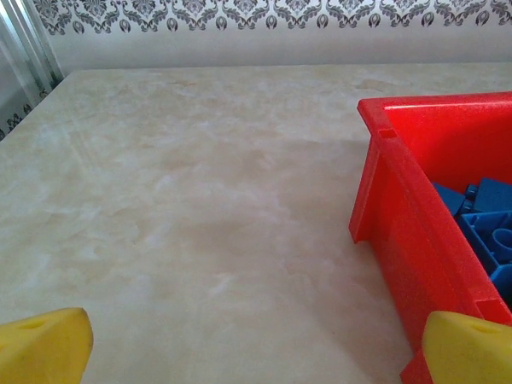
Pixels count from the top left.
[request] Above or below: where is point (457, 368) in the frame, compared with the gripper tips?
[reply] Point (457, 368) appears below the gripper tips in the frame.
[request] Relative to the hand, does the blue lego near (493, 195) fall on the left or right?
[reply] Should be right.
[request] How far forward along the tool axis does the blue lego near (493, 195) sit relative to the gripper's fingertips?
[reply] About 10.3 centimetres.
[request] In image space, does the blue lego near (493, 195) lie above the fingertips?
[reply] Yes.
